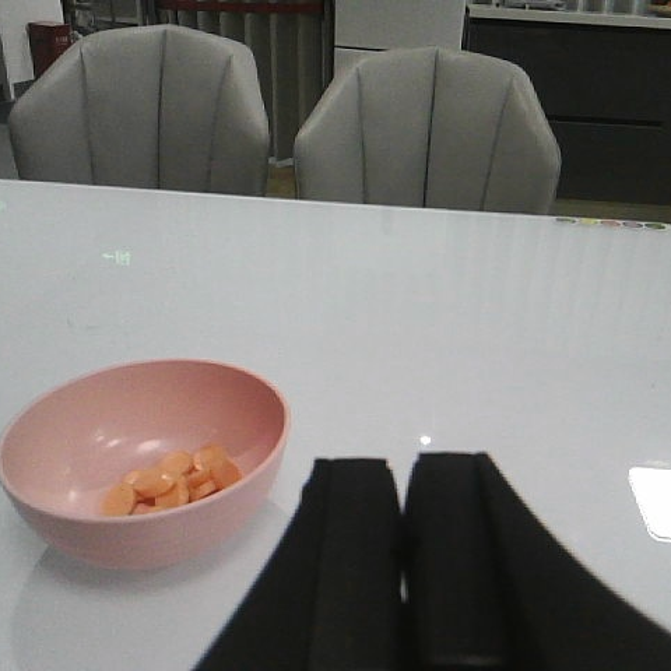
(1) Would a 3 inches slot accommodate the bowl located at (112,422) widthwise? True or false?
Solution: False
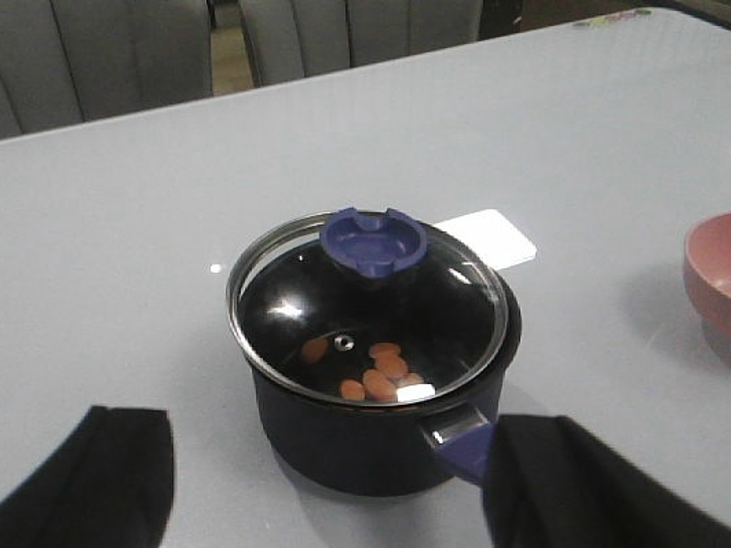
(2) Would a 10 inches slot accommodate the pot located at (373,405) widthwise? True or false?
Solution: True
